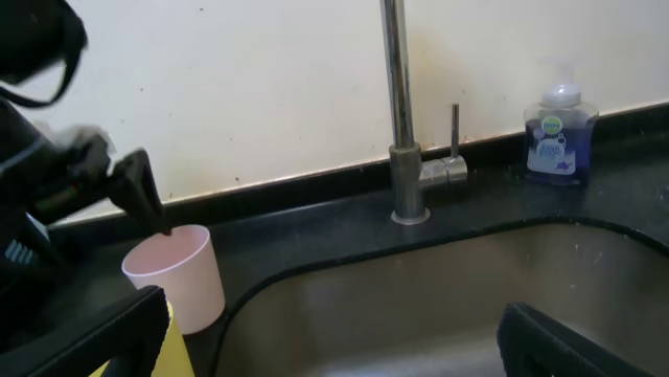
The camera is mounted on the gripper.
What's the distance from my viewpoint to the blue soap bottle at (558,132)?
about 41.8 centimeters
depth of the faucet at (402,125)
about 37.9 centimeters
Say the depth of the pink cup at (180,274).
about 29.2 centimeters
